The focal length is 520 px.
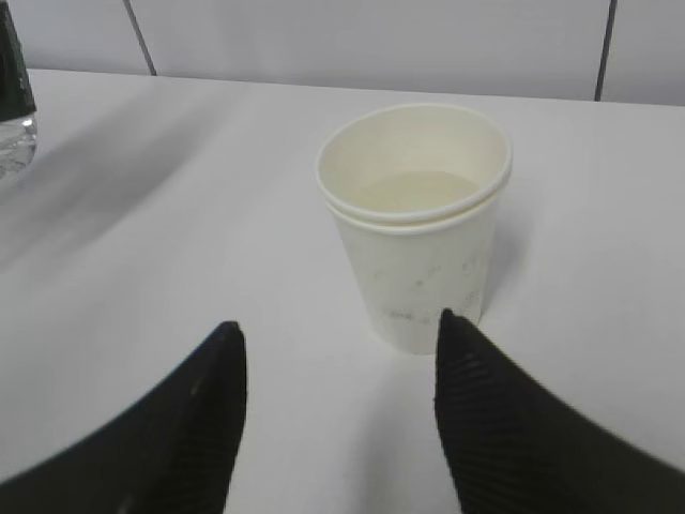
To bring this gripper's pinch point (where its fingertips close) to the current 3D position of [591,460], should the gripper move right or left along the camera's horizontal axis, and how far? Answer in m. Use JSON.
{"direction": "right", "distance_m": 0.033}

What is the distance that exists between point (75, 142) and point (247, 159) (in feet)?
0.552

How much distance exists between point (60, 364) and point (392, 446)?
16.8cm

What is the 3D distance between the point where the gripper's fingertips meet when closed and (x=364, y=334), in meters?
0.120

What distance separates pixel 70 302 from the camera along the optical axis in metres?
0.291

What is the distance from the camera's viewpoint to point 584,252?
0.255m

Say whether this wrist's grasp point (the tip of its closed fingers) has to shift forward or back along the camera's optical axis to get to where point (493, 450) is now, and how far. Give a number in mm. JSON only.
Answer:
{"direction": "back", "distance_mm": 37}

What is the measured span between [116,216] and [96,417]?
0.154 metres

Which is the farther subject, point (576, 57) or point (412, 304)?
point (576, 57)

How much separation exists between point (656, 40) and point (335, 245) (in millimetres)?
241

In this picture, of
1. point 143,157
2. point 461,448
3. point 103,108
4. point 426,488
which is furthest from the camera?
point 103,108

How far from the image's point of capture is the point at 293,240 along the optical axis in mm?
299

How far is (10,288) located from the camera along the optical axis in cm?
30.9

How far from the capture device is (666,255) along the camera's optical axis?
9.68 inches

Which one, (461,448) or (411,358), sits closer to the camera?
(461,448)

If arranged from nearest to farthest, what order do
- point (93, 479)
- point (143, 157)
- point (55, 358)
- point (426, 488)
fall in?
1. point (93, 479)
2. point (426, 488)
3. point (55, 358)
4. point (143, 157)

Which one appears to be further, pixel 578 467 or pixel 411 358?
pixel 411 358

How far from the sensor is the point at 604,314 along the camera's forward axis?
22.7 cm

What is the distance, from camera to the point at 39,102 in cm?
52.1

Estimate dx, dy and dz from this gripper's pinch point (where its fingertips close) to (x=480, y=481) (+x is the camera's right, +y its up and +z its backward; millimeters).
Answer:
(25, -17, 29)

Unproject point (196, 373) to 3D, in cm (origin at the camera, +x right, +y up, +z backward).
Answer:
(-2.6, -2.4, -9.2)

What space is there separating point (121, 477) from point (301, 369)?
0.557 ft

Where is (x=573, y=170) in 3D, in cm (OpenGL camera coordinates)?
(13.2, 3.8, -30.5)

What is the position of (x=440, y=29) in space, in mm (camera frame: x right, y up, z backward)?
(69, 151, -383)

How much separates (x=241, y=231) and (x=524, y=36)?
23.3cm

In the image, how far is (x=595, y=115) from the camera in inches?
13.60

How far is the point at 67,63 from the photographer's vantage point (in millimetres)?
584
